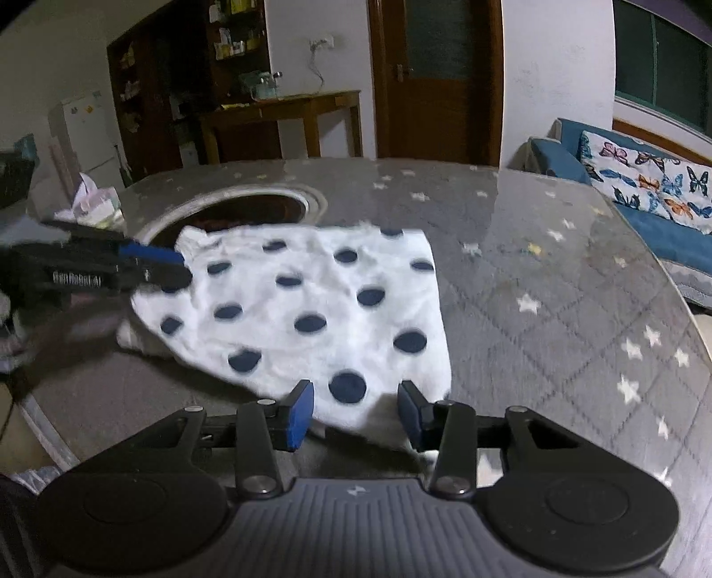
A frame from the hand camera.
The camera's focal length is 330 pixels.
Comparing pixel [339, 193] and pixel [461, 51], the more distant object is pixel [461, 51].
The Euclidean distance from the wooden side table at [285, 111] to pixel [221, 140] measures 1.5 m.
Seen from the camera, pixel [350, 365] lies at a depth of 0.2 m.
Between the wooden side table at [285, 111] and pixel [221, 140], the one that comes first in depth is the wooden side table at [285, 111].
